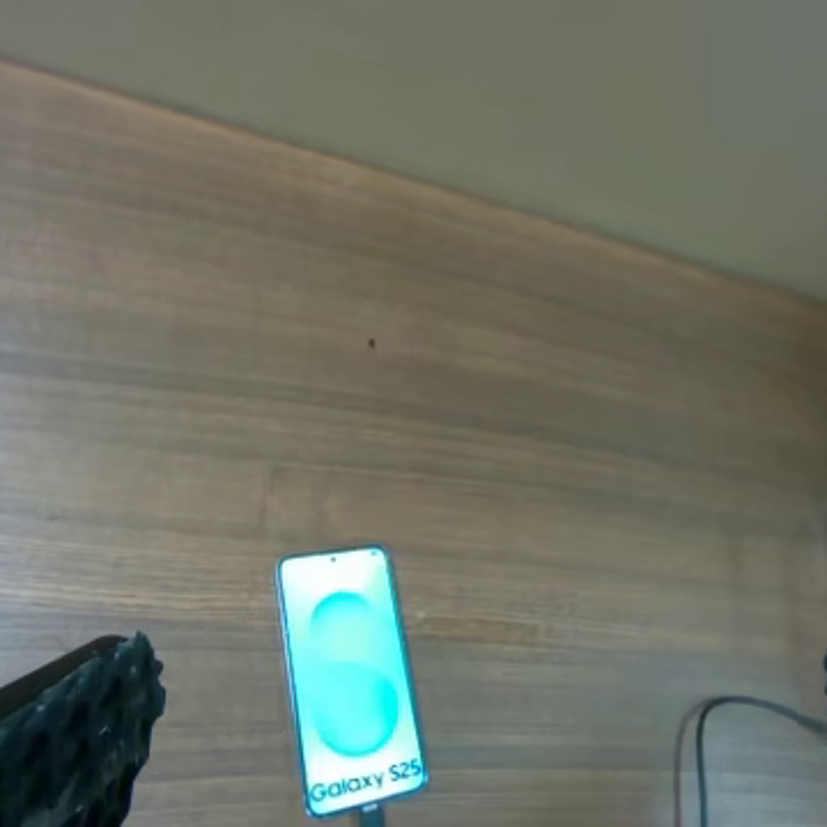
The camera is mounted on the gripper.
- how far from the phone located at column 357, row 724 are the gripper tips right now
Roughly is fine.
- Distance is 37 centimeters.
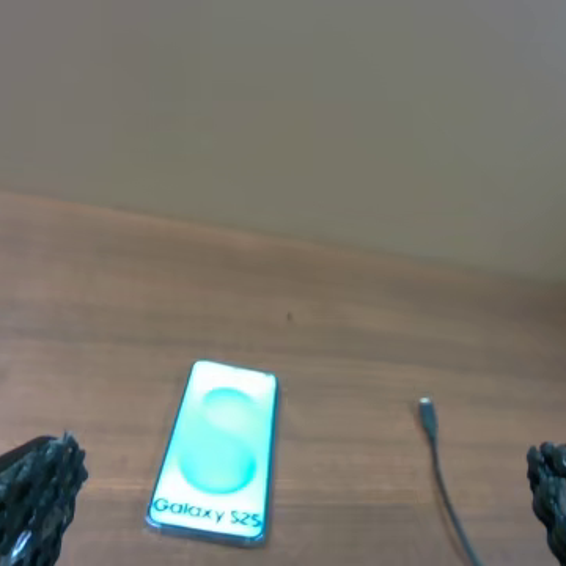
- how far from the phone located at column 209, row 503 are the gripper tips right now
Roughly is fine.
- Distance is 24 centimeters.
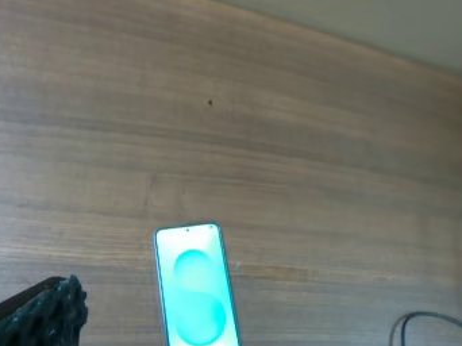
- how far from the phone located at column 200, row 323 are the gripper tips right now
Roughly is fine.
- Distance is 37 centimeters.
